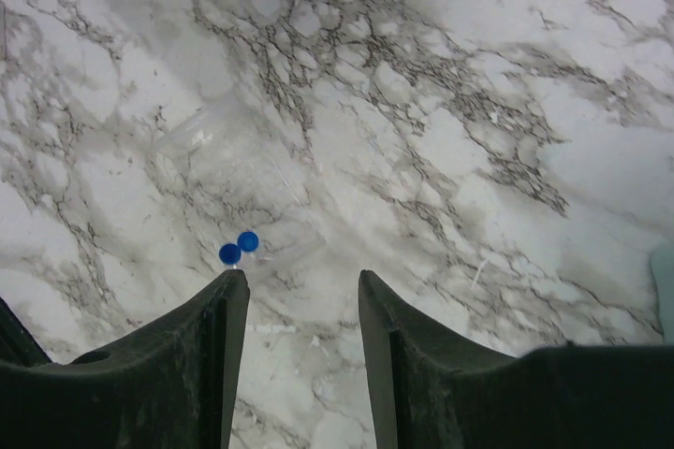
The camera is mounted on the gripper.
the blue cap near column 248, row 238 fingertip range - 10 cm
